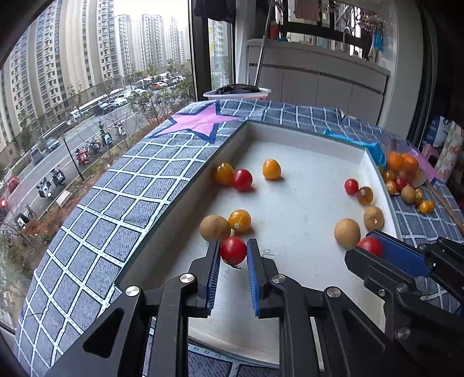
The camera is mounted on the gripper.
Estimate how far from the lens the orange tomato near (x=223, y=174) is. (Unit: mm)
190 millimetres
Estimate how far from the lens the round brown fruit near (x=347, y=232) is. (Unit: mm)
129 millimetres
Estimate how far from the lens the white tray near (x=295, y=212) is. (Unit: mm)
172 millimetres
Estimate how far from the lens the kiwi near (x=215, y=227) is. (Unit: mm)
137 millimetres
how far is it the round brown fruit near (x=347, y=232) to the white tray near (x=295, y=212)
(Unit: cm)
5.7 centimetres
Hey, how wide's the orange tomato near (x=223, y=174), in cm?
2.2 centimetres
